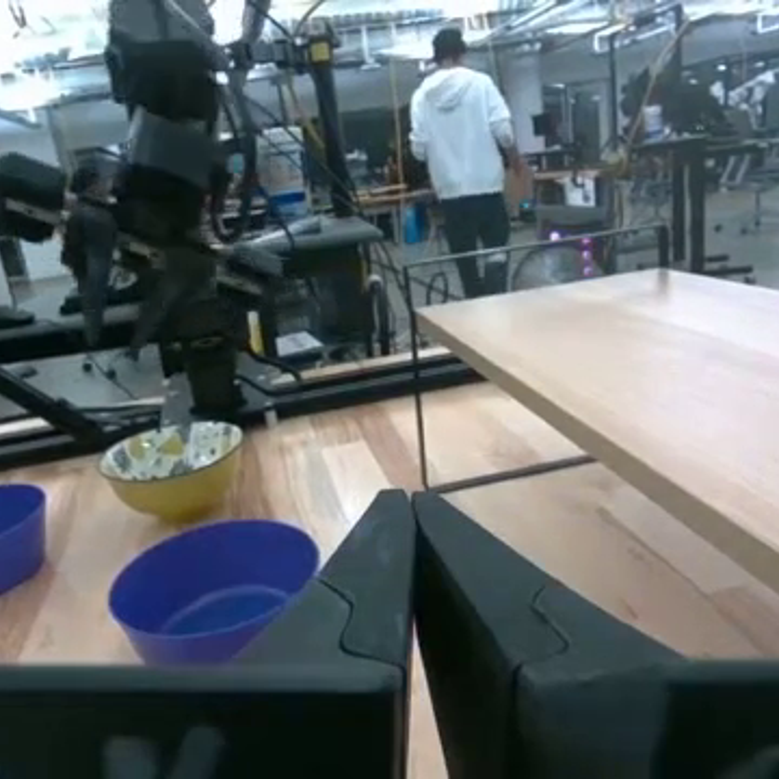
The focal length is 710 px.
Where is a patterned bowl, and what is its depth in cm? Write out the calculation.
Pixel: (180, 477)
Endpoints: (111, 484), (239, 464)
Apparent size = √((239 - 111)² + (484 - 464)²) = 130 px
Physical size ≈ 10.0 cm
Distance = focal length · physical size / apparent size = 710 · 10.0 / 130 = 54.6 cm
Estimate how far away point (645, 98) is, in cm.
386.8
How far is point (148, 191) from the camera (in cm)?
43.1
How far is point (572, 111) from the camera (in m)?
3.959
